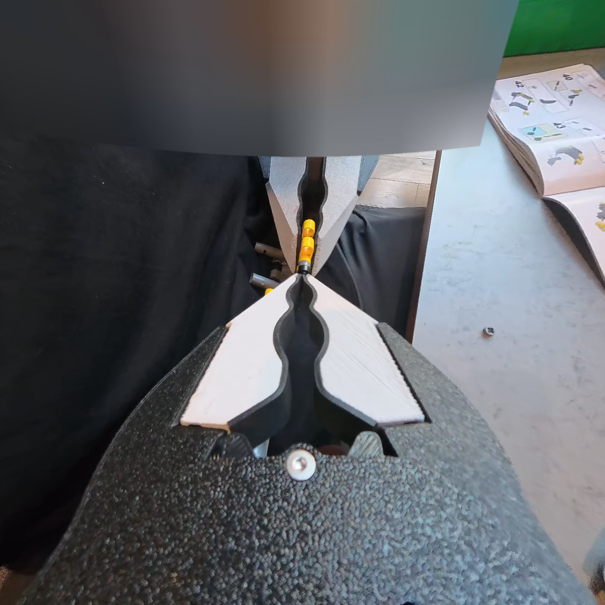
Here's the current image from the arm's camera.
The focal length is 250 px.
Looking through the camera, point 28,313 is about 0.088 m away.
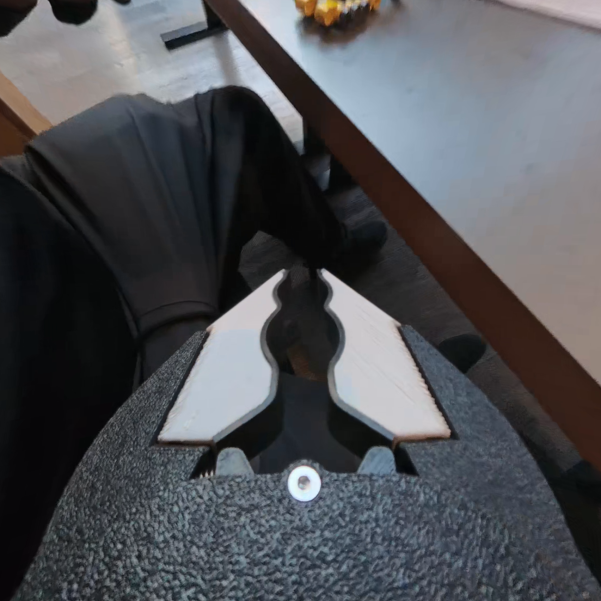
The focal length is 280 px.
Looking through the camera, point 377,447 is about 0.062 m away.
